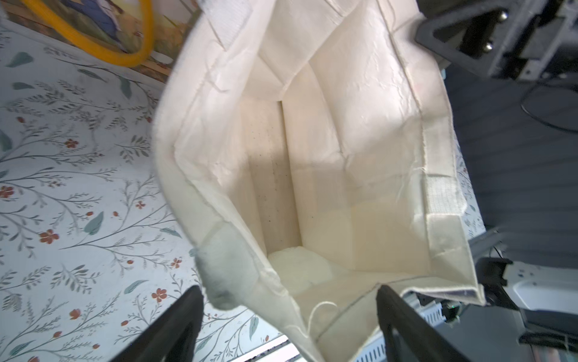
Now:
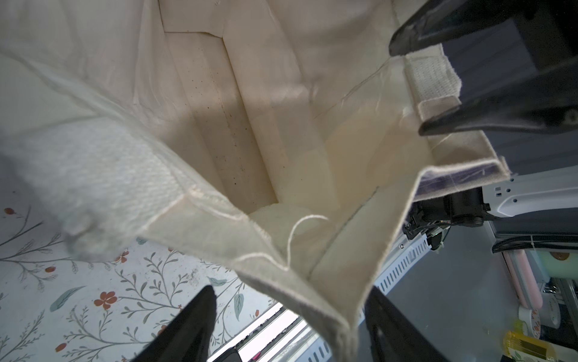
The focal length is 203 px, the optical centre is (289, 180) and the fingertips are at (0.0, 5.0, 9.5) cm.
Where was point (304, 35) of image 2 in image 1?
[346, 120]
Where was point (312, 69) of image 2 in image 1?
[349, 146]
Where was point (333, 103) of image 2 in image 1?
[361, 184]
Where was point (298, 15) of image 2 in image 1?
[344, 106]
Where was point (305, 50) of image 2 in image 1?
[345, 131]
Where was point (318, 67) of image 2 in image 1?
[354, 147]
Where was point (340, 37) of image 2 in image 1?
[375, 132]
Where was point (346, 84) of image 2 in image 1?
[374, 170]
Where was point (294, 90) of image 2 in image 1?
[332, 156]
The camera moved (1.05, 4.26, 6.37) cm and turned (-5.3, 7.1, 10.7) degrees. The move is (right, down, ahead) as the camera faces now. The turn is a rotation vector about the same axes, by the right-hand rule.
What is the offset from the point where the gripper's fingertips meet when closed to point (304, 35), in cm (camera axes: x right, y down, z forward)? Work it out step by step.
In image 1: (346, 120)
Lens distortion: small, but non-square pixels can throw off triangulation
Estimated depth ≈ 24.4 cm
Right of the camera ≈ 1.8 cm
Down from the camera ≈ -16.3 cm
Offset = (right, down, depth) - fingertips = (1.8, -16.3, 24.4) - (0.0, 5.0, 9.5) = (1.8, -21.3, 14.9) cm
If I closed now, would that point be between the fingertips? no
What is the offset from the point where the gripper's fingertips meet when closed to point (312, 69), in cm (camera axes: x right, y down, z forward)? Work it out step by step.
In image 1: (349, 146)
Lens distortion: small, but non-square pixels can throw off triangulation
Estimated depth ≈ 26.1 cm
Right of the camera ≈ 3.1 cm
Down from the camera ≈ -13.4 cm
Offset = (right, down, depth) - fingertips = (3.1, -13.4, 26.1) - (0.0, 5.0, 9.5) = (3.1, -18.4, 16.6) cm
If I closed now, would that point be between the fingertips? no
